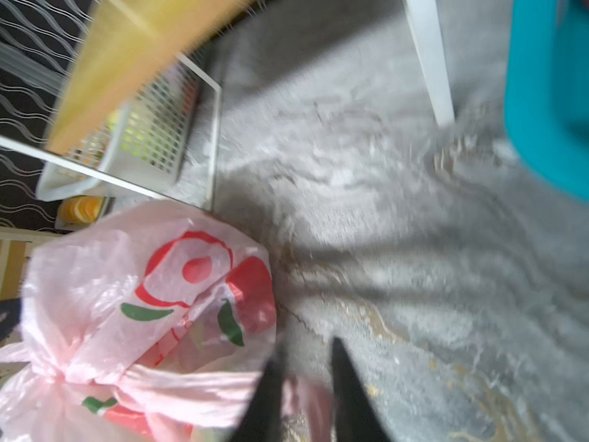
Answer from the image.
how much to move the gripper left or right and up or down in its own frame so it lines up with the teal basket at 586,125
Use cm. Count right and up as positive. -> (17.5, 6.0)
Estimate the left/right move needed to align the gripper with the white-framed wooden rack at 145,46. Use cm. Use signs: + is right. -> -8.8
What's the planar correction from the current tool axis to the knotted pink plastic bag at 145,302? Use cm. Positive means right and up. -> (-9.5, -2.8)
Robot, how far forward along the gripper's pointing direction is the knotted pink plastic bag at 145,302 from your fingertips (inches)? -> 2.0
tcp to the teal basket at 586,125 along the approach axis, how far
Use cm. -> 9.8
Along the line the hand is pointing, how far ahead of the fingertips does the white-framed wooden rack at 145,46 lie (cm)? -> 10.4
